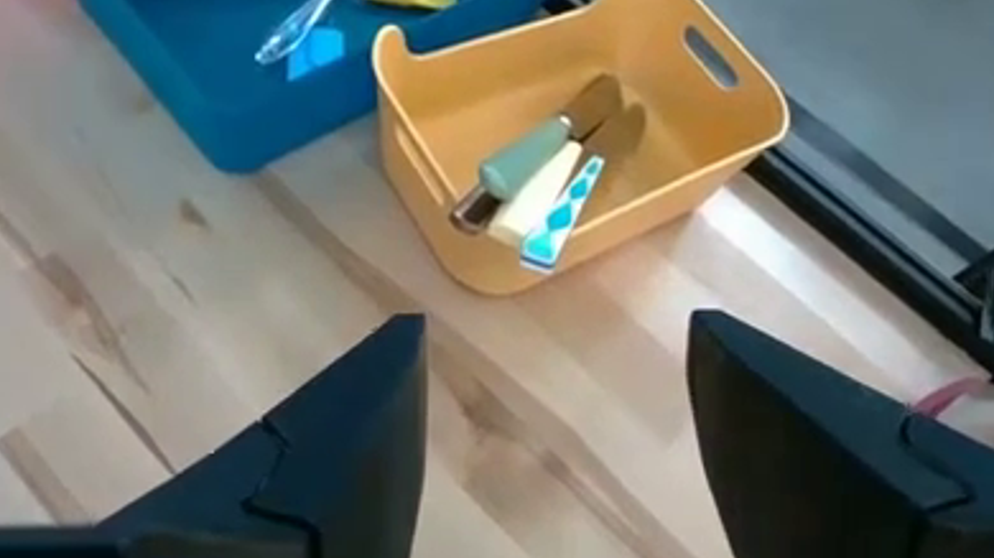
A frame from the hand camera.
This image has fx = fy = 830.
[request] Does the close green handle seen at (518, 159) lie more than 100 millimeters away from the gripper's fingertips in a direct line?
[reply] Yes
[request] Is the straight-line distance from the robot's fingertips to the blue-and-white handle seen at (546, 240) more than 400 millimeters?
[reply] No
